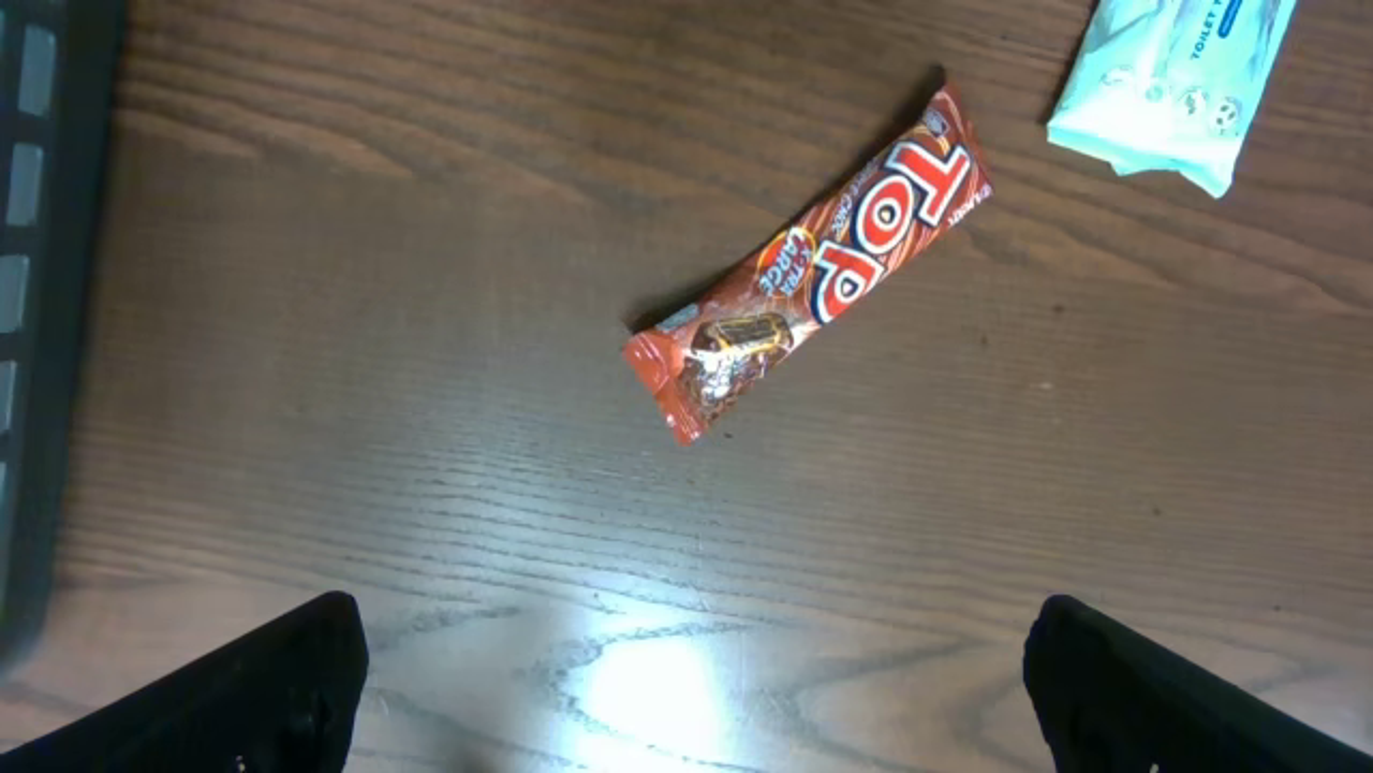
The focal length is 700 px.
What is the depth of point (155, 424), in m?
0.288
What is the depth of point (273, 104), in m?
0.275
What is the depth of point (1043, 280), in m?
0.317
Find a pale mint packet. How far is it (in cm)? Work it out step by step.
Location: (1155, 108)
Opposite edges: (1083, 41), (1256, 105)
Apparent size = sqrt((1256 - 1083)^2 + (105 - 41)^2) = 184 px
Real size ≈ 7.7 cm
Distance from the camera = focal length * real size / apparent size = 700 * 7.7 / 184 = 29.3 cm
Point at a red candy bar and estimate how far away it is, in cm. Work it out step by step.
Location: (709, 353)
Opposite edges: (655, 396), (975, 137)
Apparent size = sqrt((975 - 655)^2 + (396 - 137)^2) = 412 px
Real size ≈ 17.0 cm
Distance from the camera = focal length * real size / apparent size = 700 * 17.0 / 412 = 28.9 cm
